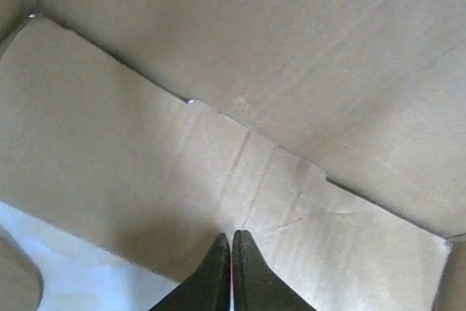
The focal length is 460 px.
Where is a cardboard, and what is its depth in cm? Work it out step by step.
Pixel: (121, 160)
Opposite edges: (163, 275), (238, 124)
Span in pixels = sqrt((238 - 163)^2 + (275 - 124)^2) = 169 px
Actual span ≈ 6.3 cm
Depth = focal length * actual span / span in pixels = 460 * 6.3 / 169 = 17.1 cm
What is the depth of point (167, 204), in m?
0.159
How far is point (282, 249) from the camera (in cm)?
17.1
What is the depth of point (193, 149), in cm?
16.8
